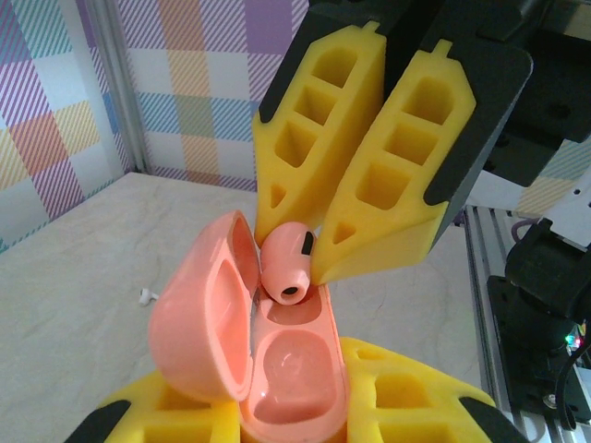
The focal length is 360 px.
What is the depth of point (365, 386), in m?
0.07
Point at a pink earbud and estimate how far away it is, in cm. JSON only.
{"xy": [287, 264], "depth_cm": 8.8}
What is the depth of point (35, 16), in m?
0.60
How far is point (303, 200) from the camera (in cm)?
9.8
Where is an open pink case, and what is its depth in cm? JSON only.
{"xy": [288, 368], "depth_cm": 7.5}
